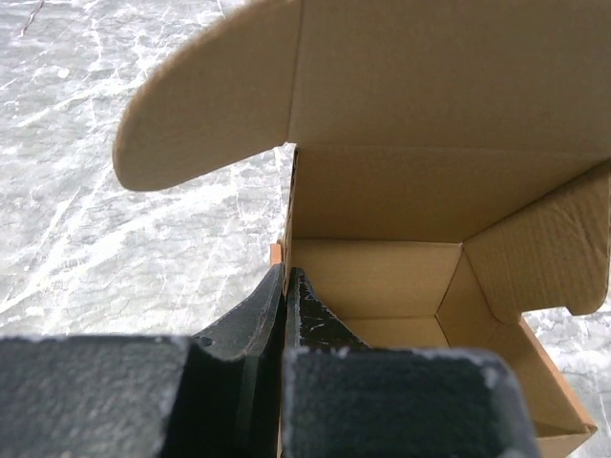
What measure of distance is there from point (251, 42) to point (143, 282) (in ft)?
0.612

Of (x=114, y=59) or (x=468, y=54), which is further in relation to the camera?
(x=114, y=59)

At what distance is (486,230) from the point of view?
17.5 centimetres

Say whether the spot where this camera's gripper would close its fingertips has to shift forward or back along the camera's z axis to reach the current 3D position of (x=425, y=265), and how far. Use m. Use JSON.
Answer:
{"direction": "forward", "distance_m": 0.053}

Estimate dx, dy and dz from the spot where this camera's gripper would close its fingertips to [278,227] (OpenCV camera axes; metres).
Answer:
(-0.013, -0.020, 0.118)

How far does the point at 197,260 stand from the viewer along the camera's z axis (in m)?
0.242

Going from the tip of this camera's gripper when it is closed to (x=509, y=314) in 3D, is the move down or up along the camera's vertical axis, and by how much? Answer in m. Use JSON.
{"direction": "down", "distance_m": 0.020}

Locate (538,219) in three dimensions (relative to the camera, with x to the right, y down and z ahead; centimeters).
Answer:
(9.2, -0.5, 14.5)

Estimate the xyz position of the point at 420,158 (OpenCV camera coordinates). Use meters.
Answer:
(0.037, -0.023, 0.118)

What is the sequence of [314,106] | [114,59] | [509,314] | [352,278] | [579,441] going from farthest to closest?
[114,59] → [352,278] → [509,314] → [579,441] → [314,106]

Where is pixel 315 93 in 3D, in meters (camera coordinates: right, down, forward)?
(0.003, -0.034, 0.093)

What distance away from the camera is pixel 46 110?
0.290m

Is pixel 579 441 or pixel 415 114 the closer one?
pixel 415 114

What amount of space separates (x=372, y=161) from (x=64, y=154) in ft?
0.819

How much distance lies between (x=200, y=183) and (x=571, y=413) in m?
0.247

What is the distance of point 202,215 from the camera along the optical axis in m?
0.262

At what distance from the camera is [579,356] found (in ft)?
0.827

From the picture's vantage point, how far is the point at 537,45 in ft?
0.249

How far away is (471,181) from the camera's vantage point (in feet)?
0.429

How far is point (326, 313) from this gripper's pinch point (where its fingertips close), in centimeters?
5.4

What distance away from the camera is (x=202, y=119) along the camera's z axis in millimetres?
90

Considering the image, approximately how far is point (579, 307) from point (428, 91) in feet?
0.334

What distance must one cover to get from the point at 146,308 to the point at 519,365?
0.639ft

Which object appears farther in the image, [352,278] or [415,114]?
[352,278]

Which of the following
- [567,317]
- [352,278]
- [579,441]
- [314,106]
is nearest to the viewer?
[314,106]

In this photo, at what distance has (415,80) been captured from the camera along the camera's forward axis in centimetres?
8.7

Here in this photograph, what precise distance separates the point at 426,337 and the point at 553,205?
0.354 feet
